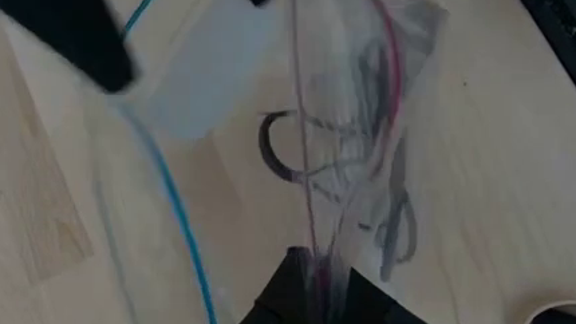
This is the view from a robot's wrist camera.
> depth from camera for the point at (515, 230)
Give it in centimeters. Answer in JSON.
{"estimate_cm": 19.3}
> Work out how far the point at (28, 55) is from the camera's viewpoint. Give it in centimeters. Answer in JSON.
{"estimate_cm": 25.1}
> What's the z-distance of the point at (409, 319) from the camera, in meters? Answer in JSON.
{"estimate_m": 0.067}
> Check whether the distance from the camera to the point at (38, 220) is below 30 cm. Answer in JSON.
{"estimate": true}
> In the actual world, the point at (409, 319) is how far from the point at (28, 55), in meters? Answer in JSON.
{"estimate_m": 0.265}
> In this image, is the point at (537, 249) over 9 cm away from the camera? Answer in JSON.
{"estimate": true}
